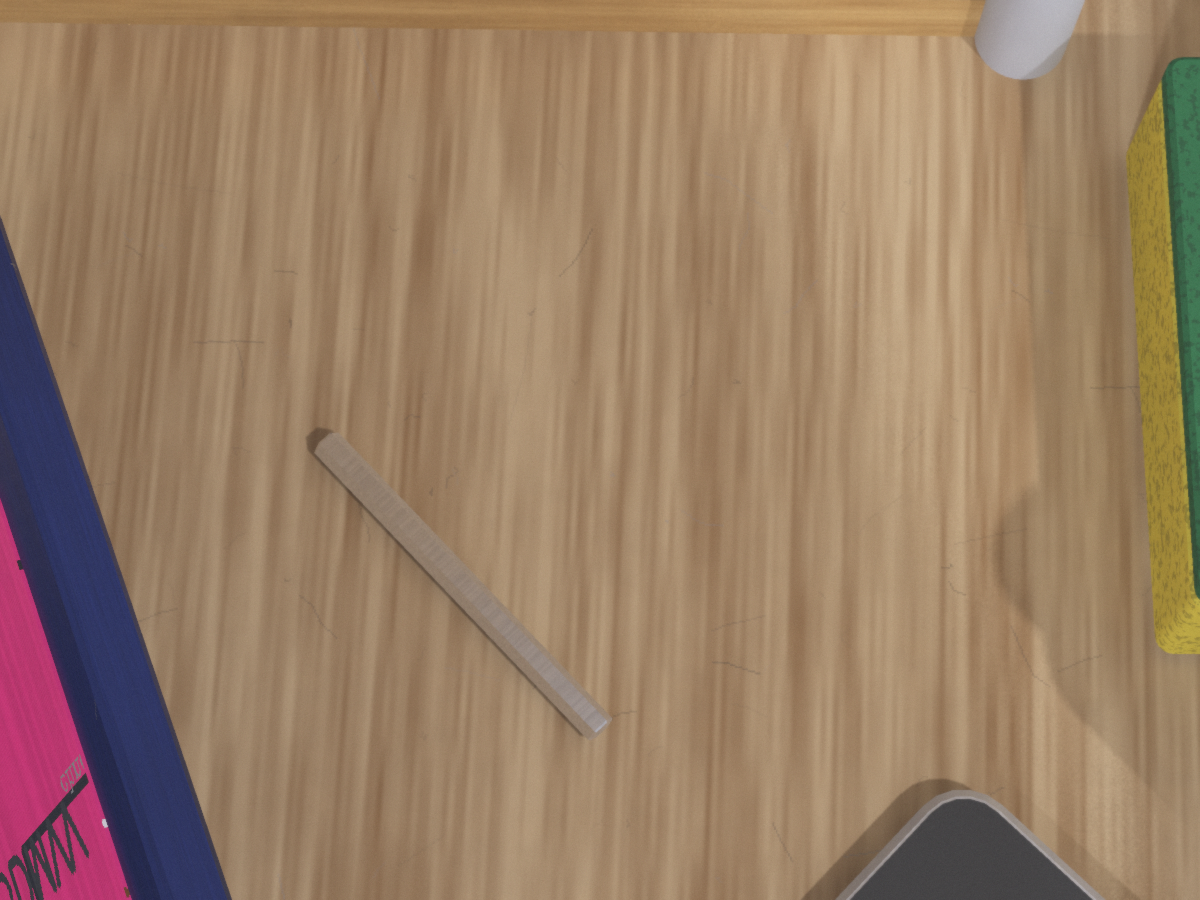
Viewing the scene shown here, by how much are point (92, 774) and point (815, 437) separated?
24.4cm

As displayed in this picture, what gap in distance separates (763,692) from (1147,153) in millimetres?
126

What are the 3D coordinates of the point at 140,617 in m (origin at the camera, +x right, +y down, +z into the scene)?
(-0.086, 0.031, 0.530)

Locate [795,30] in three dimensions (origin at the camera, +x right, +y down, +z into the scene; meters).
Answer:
(0.039, -0.084, 0.568)

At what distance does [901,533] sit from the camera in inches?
21.16

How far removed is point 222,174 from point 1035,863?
0.206m

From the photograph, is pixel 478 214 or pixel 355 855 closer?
pixel 355 855

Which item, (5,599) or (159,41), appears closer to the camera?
(5,599)

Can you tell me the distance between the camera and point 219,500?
537 mm

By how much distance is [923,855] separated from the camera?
510mm

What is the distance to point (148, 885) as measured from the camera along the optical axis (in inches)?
12.40

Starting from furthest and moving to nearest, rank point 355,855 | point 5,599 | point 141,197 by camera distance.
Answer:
point 141,197 → point 355,855 → point 5,599

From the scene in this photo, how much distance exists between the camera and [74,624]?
12.67 inches

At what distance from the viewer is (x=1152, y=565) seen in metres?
0.533

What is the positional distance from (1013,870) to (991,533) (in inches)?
2.61

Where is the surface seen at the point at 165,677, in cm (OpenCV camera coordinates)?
(-8.1, 4.2, 52.6)

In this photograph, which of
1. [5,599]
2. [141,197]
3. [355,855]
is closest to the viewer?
[5,599]

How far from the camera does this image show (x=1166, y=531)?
1.708 feet

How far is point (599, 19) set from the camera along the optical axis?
56.4 cm

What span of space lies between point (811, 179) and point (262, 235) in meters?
0.109

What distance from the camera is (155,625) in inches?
20.84

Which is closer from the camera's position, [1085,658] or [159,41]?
[1085,658]

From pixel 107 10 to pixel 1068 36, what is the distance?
0.624ft
